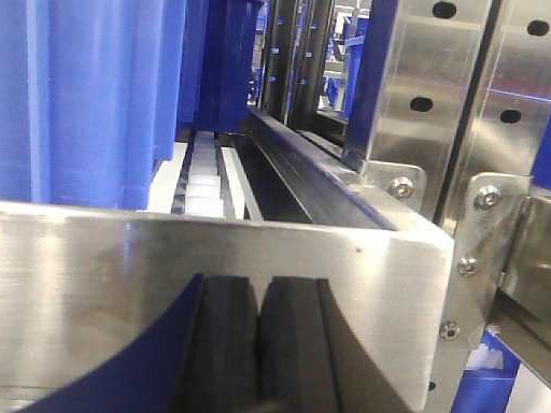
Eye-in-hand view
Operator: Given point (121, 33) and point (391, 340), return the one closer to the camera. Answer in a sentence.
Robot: Comparing how far point (121, 33) and point (391, 340) are from the camera, the nearer is point (121, 33).
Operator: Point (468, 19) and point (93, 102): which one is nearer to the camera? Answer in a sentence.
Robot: Looking at point (468, 19) and point (93, 102), what sits nearer the lens is point (93, 102).
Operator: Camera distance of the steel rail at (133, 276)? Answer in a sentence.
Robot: The z-distance from the camera to the steel rail at (133, 276) is 160 mm.
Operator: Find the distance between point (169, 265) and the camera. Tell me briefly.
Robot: The picture puts point (169, 265) at a depth of 157 mm.
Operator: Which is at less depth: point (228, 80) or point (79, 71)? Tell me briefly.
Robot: Depth-wise, of point (228, 80) and point (79, 71), the nearer is point (79, 71).
